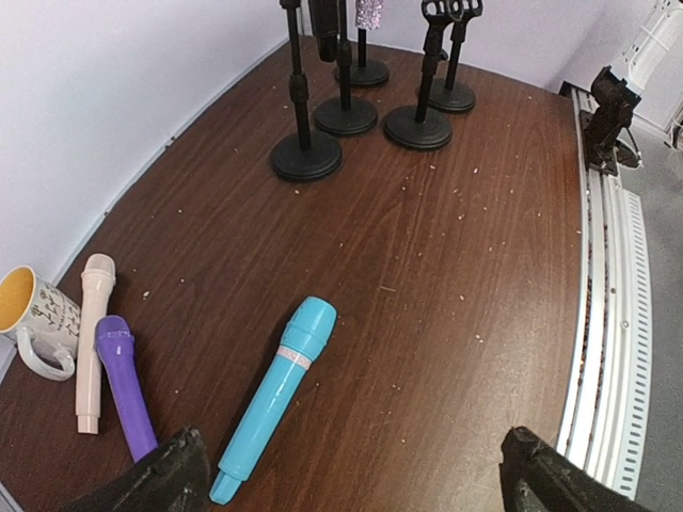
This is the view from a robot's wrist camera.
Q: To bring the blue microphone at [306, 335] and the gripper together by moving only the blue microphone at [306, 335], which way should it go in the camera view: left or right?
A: right
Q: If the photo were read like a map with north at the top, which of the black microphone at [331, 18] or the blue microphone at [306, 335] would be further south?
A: the blue microphone
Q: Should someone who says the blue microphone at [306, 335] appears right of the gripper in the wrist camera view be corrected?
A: yes
